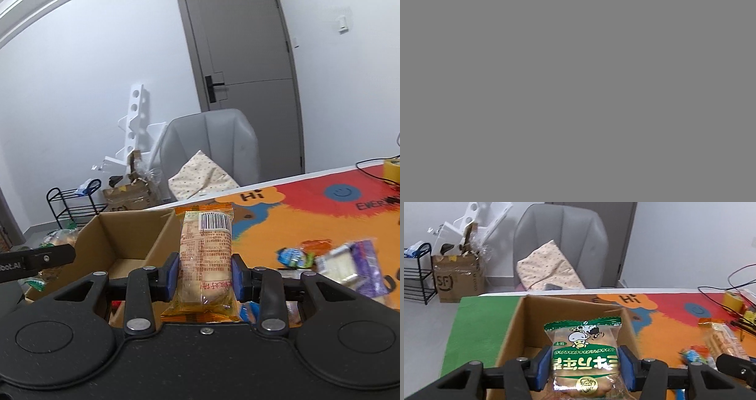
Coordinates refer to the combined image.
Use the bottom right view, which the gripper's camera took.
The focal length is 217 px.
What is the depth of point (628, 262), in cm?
218.5
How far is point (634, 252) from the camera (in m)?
2.070
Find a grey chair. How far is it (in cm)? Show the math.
Location: (559, 244)
Opposite edges: (513, 242), (608, 248)
Apparent size = sqrt((608 - 513)^2 + (248 - 242)^2) = 95 px
Physical size: about 46.9 cm
Depth = focal length * physical size / apparent size = 217 * 46.9 / 95 = 107.1 cm
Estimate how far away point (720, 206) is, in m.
1.046
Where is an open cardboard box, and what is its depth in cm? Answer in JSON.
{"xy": [514, 328], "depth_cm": 26.5}
